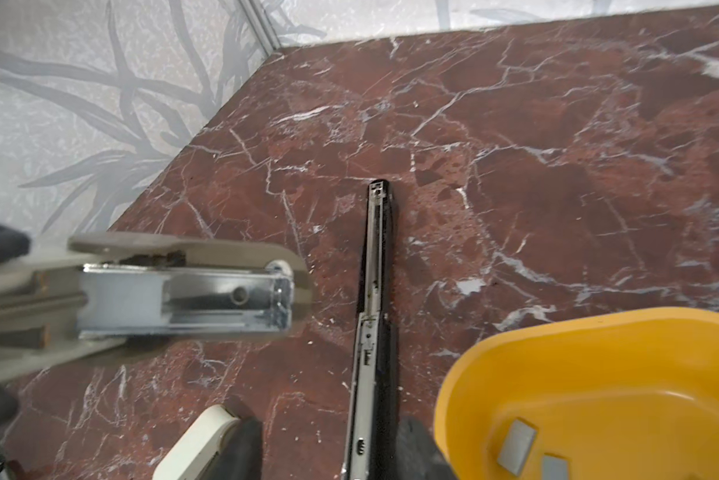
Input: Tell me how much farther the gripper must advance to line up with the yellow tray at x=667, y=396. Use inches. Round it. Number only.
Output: 4
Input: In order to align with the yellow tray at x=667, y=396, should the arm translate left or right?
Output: right
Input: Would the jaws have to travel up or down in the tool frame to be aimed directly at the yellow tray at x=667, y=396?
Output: down
